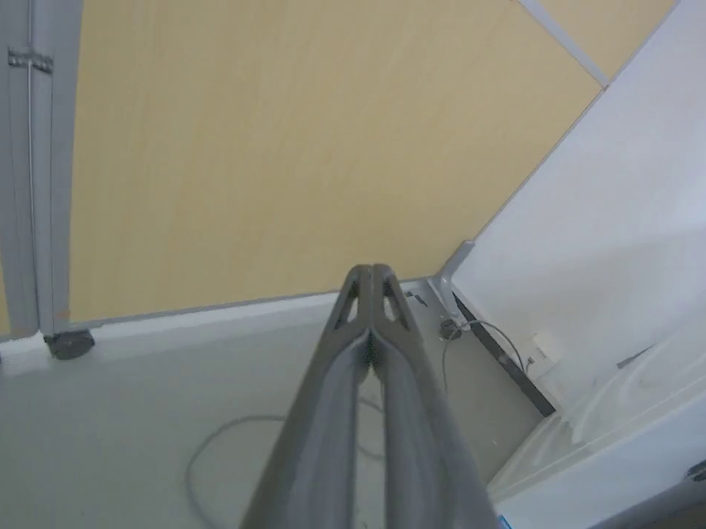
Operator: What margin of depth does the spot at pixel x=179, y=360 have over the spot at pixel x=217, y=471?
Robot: 11 centimetres
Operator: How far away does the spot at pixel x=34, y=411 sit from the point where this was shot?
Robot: 57 centimetres
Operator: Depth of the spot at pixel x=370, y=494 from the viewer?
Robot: 66 centimetres
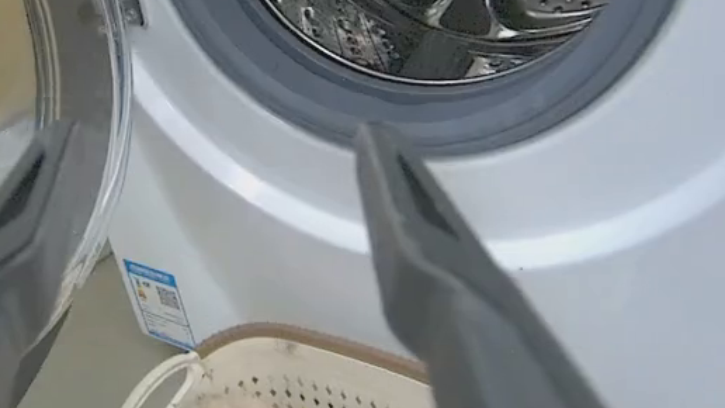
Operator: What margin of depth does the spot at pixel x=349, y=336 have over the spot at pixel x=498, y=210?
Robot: 12 centimetres
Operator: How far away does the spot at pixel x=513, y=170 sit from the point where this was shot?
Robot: 48 centimetres
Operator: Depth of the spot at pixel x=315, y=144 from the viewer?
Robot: 53 centimetres
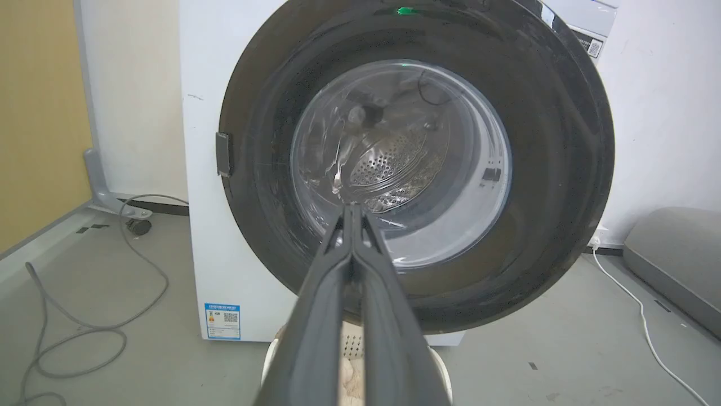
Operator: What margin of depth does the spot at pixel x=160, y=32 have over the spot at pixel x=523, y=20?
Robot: 53 centimetres
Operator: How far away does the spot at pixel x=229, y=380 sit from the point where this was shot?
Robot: 56 centimetres
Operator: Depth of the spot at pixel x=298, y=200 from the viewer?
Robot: 47 centimetres
